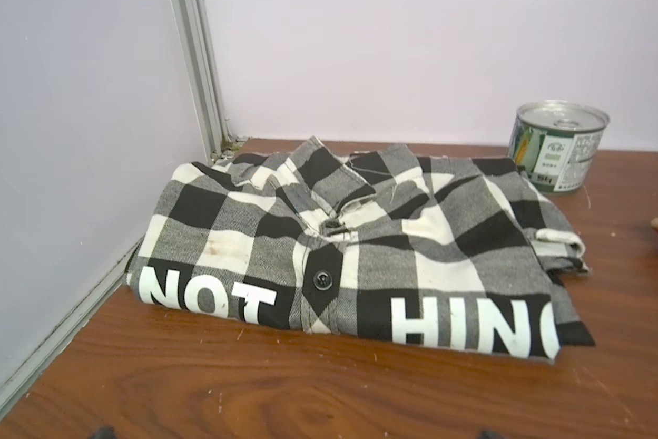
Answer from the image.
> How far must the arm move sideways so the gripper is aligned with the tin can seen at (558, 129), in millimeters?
Maybe 242 mm to the right.
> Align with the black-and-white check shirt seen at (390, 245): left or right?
right
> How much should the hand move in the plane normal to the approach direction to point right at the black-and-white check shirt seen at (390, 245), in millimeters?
It's 74 mm to the right and 47 mm down.
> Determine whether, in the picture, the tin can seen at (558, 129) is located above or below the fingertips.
The tin can seen at (558, 129) appears above the fingertips in the picture.
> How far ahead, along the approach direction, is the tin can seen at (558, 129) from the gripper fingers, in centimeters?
Around 25.3 cm forward.
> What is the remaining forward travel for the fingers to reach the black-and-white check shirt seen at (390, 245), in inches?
Approximately 6.3 in.
